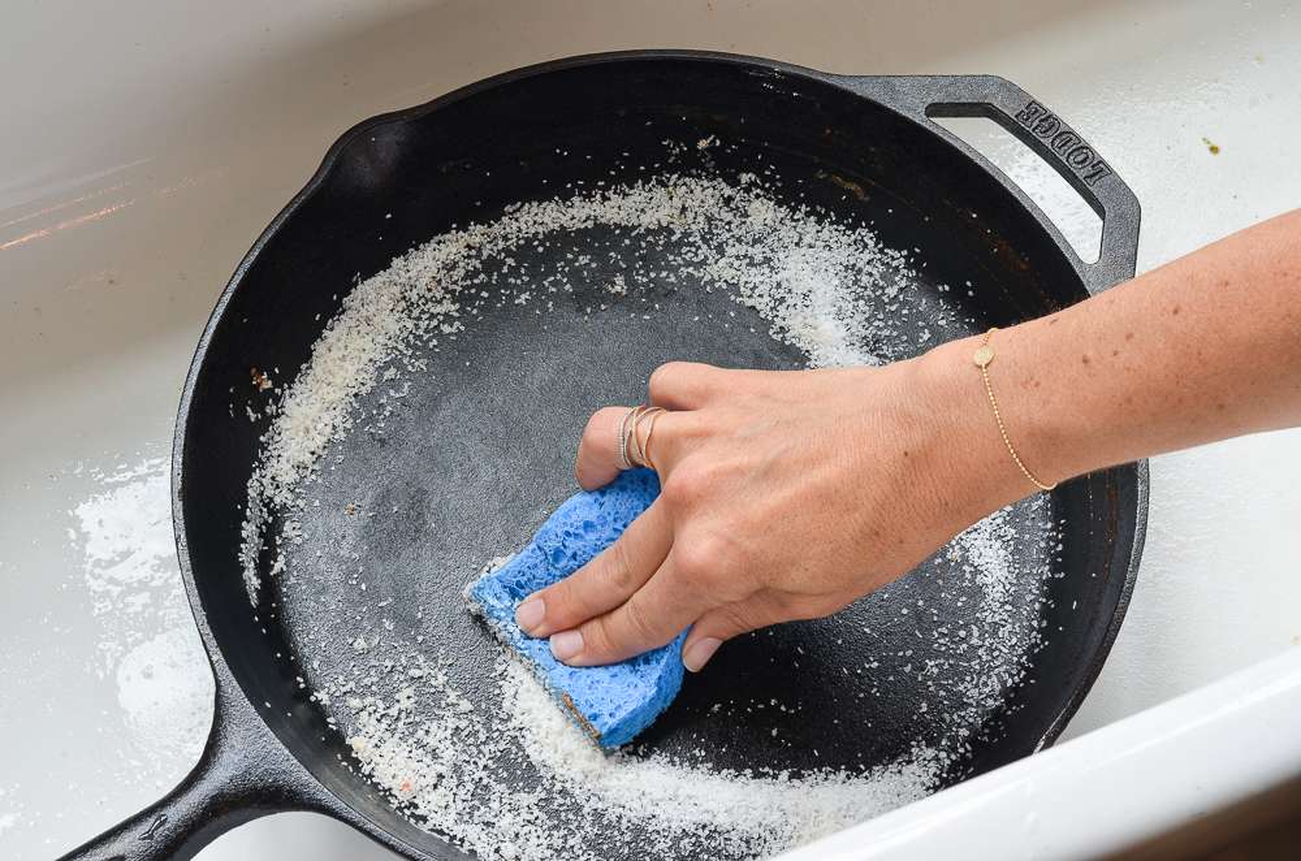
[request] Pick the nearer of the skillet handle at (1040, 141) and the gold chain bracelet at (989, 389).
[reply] The gold chain bracelet
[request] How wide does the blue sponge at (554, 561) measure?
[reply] 6.6 centimetres
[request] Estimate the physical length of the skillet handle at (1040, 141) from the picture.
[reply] 11.6 centimetres
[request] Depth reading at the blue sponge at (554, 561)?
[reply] 55.4 centimetres
